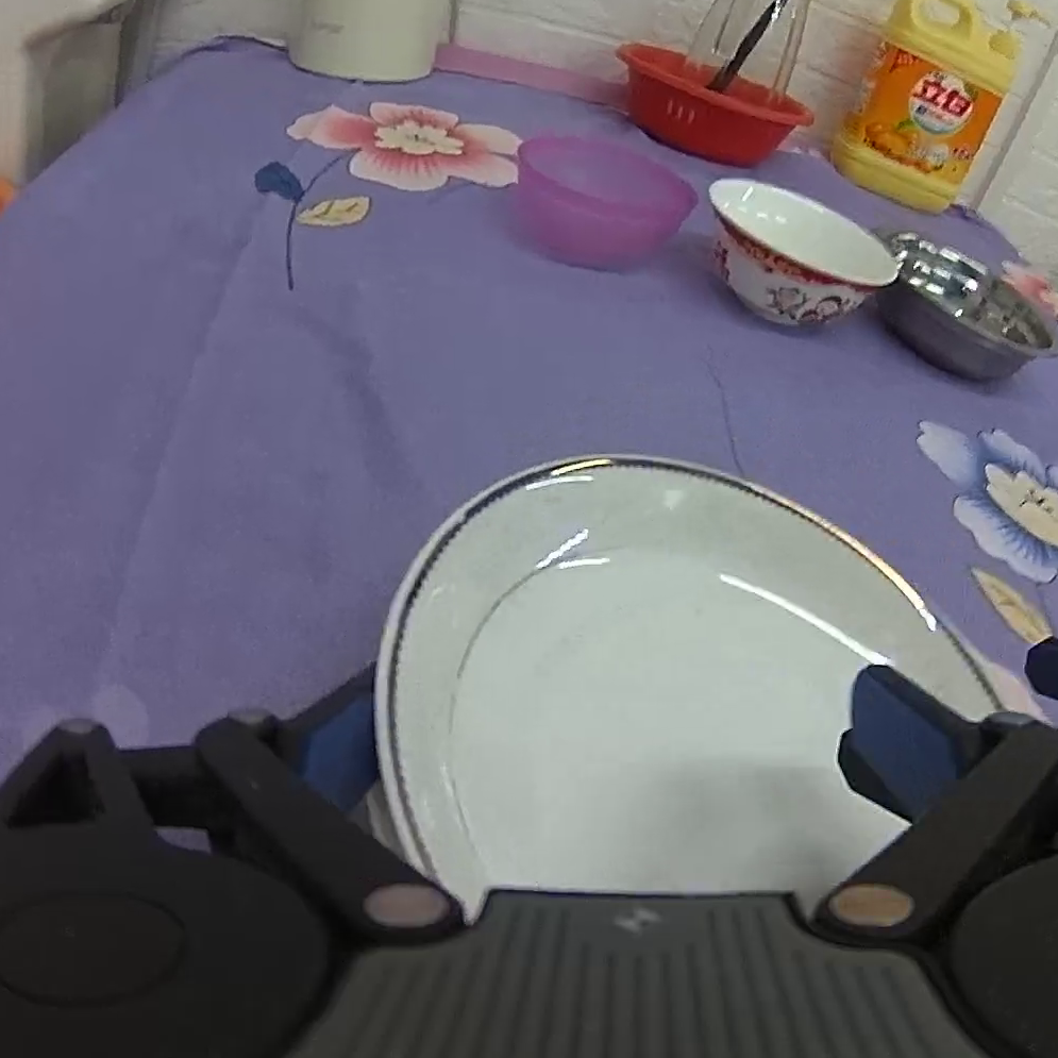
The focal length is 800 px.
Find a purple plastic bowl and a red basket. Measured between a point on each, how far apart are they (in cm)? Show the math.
Purple plastic bowl: at (598, 204), depth ≈ 36.7 cm
Red basket: at (745, 123), depth ≈ 60.1 cm
Difference across the image ≈ 19.2 cm
Depth difference = 60.1 - 36.7 = 23.4 cm
Straight-line distance = √(difference across the image² + depth difference²) = √(19.2² + 23.4²) = 30.3 cm
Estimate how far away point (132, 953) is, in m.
0.046
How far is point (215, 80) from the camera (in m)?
0.475
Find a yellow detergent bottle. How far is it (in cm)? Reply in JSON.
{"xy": [940, 76], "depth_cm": 66.8}
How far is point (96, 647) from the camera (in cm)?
16.6
